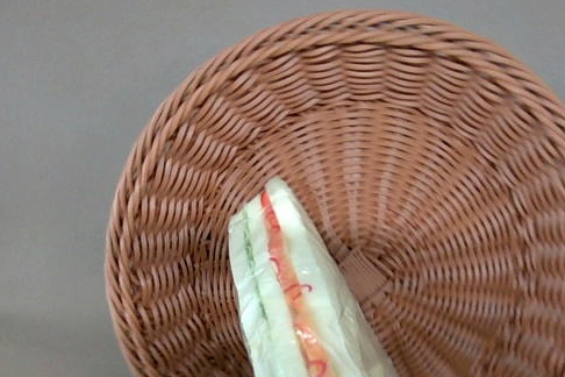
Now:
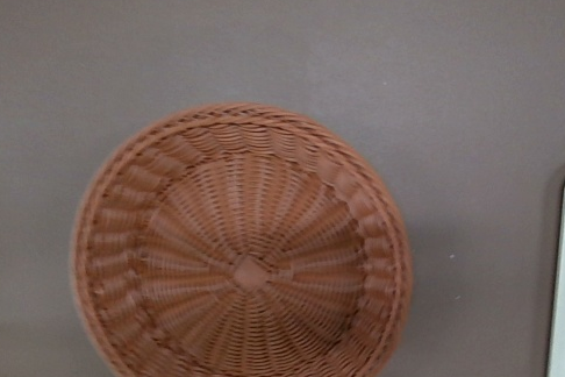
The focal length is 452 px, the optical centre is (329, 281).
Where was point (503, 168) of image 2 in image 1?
out of view
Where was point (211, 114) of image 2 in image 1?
[351, 27]
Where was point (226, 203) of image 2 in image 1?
[337, 172]
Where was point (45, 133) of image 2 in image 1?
[89, 47]
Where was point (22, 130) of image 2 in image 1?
[57, 40]
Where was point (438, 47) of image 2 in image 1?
out of view
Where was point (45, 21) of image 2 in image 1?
out of view
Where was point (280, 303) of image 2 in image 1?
[395, 324]
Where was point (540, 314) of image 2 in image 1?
out of view
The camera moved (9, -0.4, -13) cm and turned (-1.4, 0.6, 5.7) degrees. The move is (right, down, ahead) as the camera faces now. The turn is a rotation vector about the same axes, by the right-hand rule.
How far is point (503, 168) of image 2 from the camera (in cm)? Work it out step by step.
In image 1: out of view, so can't triangulate
Depth by eye ~ 42.2 cm
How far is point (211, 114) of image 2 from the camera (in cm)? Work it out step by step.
In image 1: (351, 27)
Lens distortion: small
Corrected for the turn = (351, 27) rotated by (1.4, -0.6, -5.7) degrees = (320, 12)
Disparity in x = 320 - 211 = 109 px
Pixels from centre = 320 - 329 = -9 px
Depth = (focal length * move right - pixels from centre * move ahead) / disparity = (452 * 9 - (-9) * (-13)) / 109 = (4068 - 117) / 109 = 3951 / 109 = 36.2 cm
